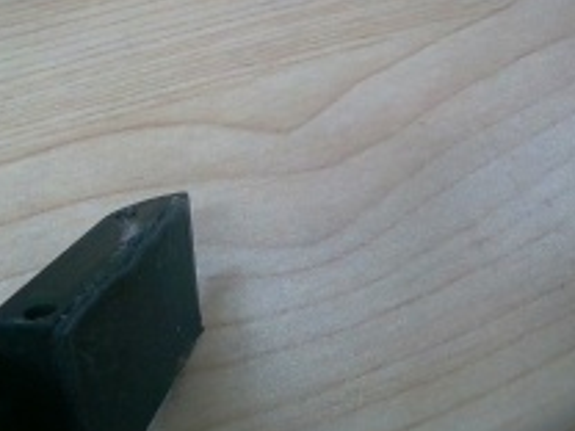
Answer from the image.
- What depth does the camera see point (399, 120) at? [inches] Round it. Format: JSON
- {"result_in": 5}
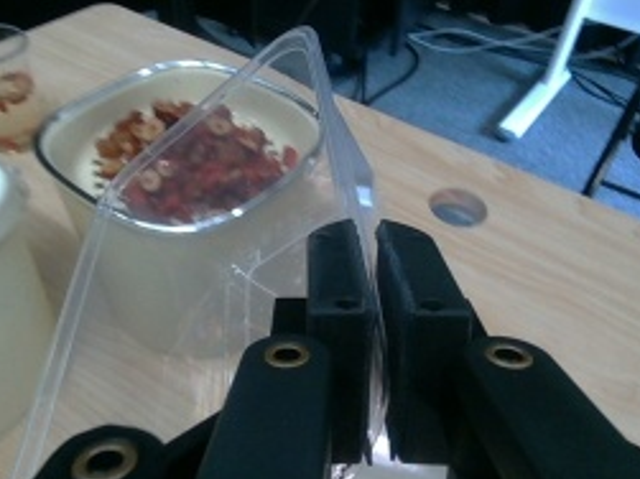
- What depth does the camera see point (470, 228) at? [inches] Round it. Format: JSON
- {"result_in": 18}
